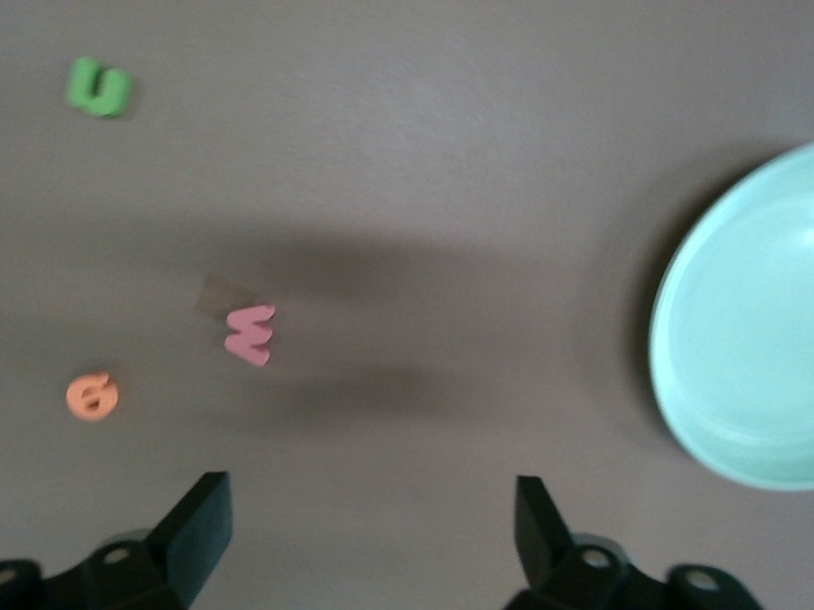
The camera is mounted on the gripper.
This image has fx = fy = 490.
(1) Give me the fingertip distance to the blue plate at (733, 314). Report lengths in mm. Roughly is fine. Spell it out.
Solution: Two hundred thirty-seven millimetres.
